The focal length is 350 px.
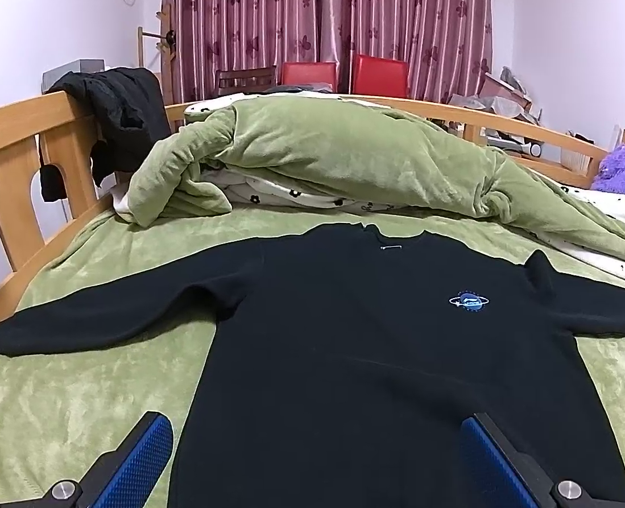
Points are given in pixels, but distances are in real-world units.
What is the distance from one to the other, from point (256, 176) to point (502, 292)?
58.5cm

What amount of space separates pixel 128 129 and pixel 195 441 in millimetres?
720

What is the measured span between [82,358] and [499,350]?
0.586m

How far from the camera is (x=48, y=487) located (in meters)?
0.221

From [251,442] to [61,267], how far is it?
60.2 cm

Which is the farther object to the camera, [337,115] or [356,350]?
[337,115]

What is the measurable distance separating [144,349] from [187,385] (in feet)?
0.337

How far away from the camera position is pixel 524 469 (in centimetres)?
6.5

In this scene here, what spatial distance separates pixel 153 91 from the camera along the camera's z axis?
36.54 inches

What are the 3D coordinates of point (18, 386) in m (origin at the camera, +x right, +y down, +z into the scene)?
(-0.410, 0.158, 0.330)

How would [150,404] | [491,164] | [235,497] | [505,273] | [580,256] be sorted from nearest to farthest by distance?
[235,497]
[150,404]
[505,273]
[580,256]
[491,164]

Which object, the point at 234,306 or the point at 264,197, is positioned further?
the point at 264,197

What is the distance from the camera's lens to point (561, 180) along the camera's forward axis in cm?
124.8

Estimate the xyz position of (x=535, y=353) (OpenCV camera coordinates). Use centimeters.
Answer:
(31.9, 12.8, 40.9)

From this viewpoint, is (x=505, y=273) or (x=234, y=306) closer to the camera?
(x=234, y=306)

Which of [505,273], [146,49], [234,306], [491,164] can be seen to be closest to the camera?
[234,306]

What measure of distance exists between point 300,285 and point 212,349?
173mm

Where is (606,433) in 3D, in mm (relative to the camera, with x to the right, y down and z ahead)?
(366, 197, 272)

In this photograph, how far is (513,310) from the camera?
19.66 inches

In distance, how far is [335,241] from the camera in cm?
66.1

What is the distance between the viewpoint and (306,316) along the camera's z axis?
476 mm

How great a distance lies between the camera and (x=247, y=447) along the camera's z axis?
0.294m

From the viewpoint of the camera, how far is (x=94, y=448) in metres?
0.277
